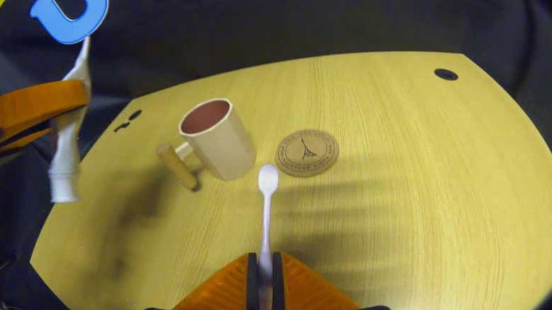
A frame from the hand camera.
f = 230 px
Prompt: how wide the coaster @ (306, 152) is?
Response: 89 mm.

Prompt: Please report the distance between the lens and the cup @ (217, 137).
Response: 265 mm.

